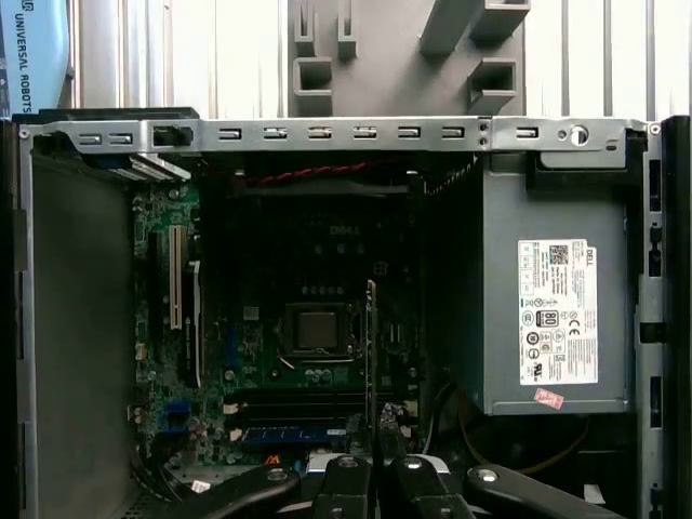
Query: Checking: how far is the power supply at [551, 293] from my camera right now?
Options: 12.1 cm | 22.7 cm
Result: 22.7 cm
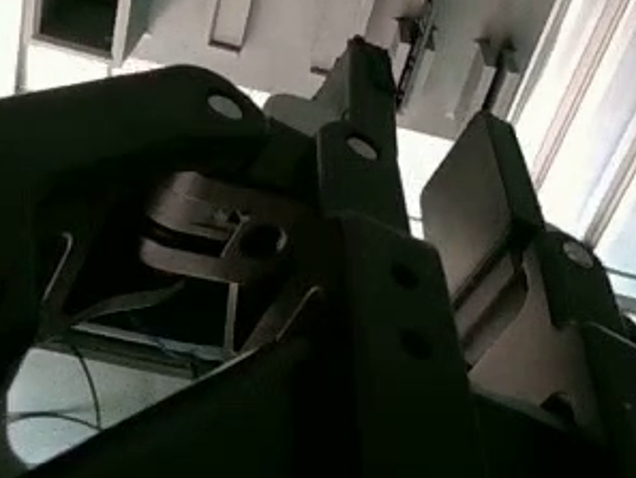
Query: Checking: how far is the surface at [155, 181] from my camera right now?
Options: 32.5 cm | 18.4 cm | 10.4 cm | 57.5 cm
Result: 10.4 cm
